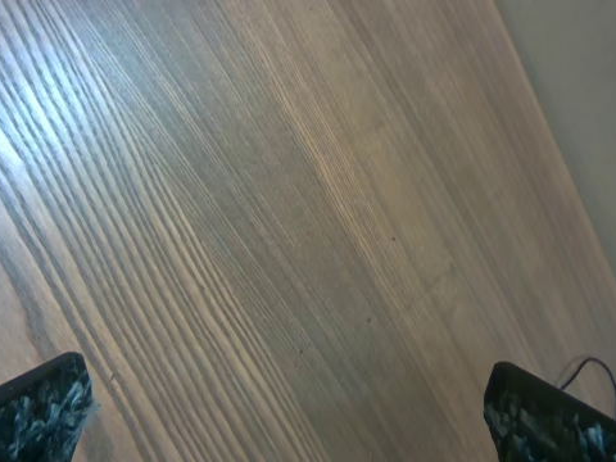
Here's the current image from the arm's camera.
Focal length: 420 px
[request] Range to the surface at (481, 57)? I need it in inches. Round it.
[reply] around 20 inches
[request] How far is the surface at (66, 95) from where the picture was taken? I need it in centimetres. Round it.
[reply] around 27 centimetres
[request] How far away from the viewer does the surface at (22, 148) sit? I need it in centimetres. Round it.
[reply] around 25 centimetres
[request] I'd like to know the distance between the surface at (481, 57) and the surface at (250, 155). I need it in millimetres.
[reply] around 346 millimetres
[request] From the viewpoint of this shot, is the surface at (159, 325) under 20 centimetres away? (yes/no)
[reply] no
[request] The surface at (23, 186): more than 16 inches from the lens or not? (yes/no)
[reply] no
